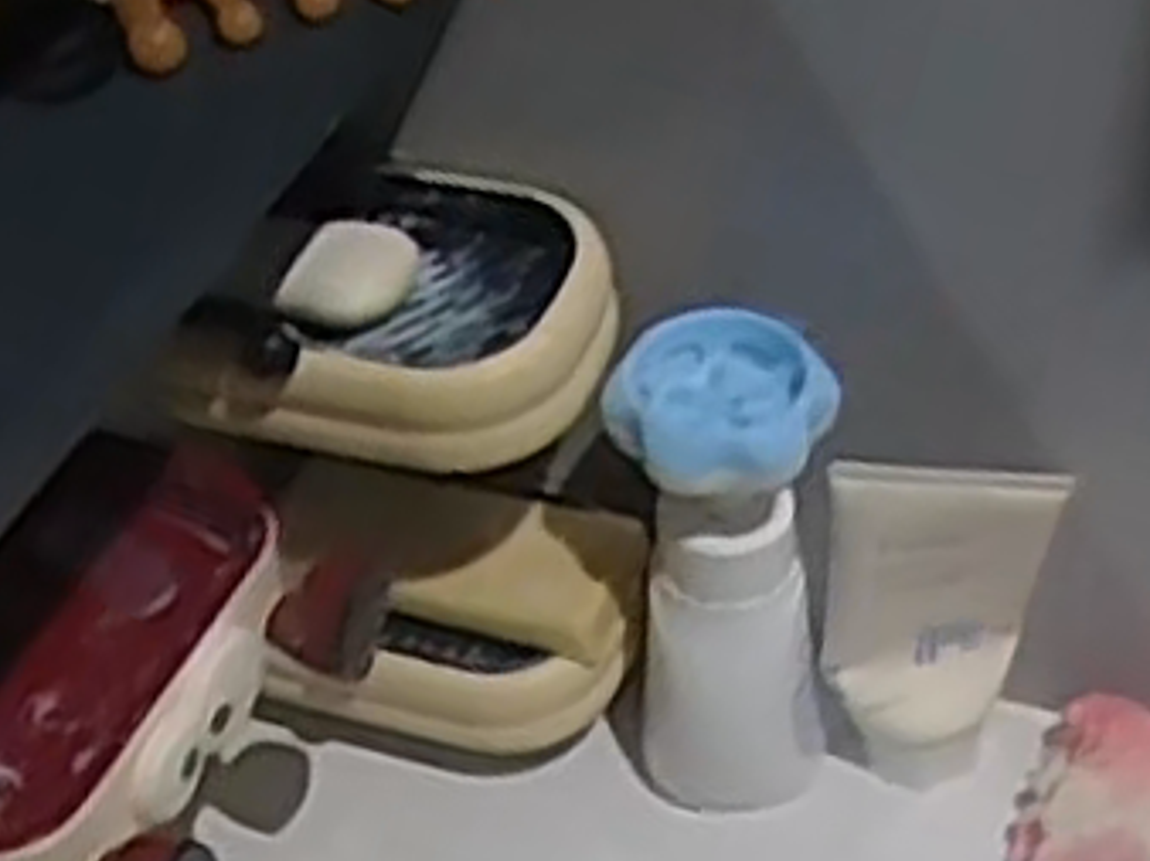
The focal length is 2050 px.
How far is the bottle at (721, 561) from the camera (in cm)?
72.0
